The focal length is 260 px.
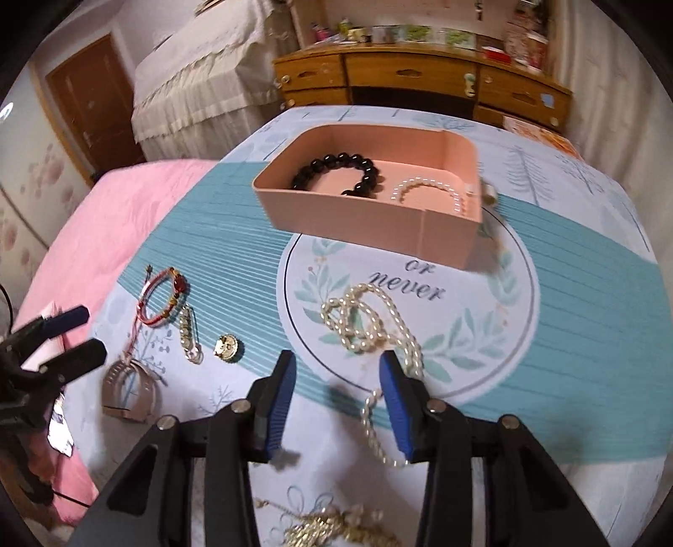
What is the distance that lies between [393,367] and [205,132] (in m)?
1.60

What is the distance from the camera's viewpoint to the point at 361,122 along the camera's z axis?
1.076ft

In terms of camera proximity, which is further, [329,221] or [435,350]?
[329,221]

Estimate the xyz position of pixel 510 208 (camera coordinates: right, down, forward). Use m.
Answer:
(0.166, -0.077, 0.197)

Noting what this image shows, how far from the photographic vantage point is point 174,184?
1.970 ft

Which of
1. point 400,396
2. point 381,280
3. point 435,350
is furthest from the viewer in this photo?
point 381,280

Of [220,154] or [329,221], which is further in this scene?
[220,154]

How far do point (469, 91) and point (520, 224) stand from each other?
2.613 feet

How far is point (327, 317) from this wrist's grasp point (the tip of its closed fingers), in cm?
4.5

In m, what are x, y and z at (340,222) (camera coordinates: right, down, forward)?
(0.002, -0.049, 0.186)

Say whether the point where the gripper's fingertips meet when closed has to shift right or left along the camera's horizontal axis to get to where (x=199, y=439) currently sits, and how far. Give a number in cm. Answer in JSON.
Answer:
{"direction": "left", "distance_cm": 4.6}

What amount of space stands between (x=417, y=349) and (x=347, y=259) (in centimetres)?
8.5

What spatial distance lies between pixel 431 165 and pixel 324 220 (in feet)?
0.47

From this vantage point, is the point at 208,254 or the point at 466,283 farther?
the point at 208,254

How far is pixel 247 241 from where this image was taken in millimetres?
224

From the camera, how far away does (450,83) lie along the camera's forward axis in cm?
60.5

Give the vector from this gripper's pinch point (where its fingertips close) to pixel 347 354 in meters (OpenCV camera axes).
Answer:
(0.005, 0.004, 0.026)

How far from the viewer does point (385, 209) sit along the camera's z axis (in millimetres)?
157

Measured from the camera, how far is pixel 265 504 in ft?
0.36

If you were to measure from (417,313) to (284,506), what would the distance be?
0.15m

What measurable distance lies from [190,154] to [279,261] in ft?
5.51

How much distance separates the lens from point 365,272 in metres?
0.18

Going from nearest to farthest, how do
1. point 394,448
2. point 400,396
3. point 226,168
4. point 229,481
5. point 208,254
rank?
point 229,481
point 400,396
point 394,448
point 208,254
point 226,168

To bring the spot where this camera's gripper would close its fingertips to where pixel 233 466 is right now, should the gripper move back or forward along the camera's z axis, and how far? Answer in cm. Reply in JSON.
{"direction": "back", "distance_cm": 7.8}

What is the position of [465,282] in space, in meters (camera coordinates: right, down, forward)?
(0.091, -0.005, 0.167)

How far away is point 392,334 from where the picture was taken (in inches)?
6.17

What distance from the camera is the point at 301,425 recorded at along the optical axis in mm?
136
